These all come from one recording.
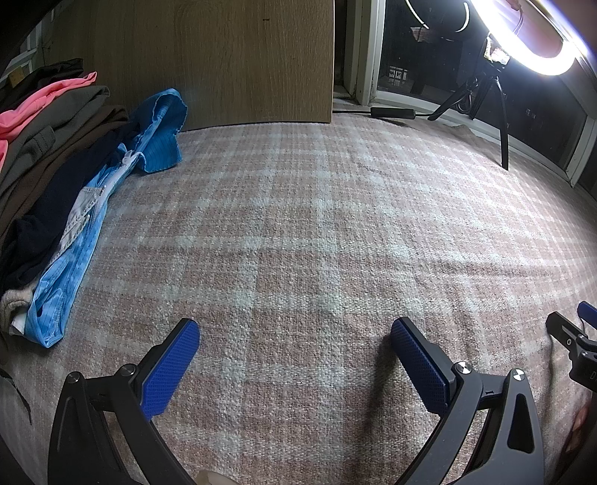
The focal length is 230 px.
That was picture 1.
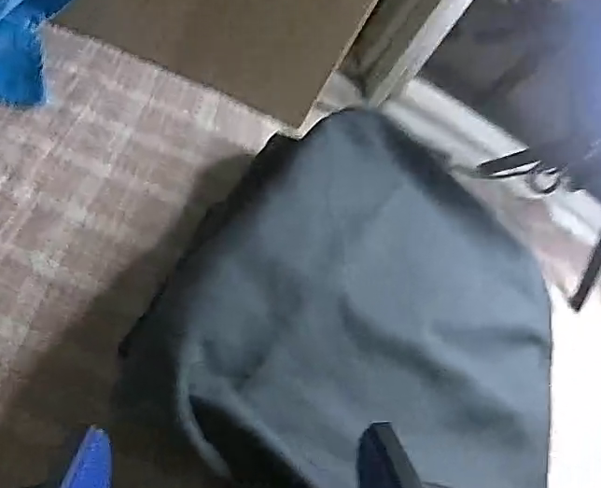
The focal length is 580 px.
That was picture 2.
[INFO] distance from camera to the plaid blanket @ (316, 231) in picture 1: 16.6 centimetres
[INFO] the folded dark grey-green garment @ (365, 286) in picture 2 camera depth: 27.7 centimetres
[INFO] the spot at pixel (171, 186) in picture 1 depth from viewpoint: 20.8 centimetres
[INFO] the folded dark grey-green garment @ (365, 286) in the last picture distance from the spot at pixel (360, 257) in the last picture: 1.6 centimetres
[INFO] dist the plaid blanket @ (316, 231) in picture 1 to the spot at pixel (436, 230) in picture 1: 10.2 centimetres
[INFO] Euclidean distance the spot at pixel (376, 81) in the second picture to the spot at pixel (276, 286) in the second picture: 33.6 centimetres
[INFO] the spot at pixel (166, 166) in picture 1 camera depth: 22.7 centimetres
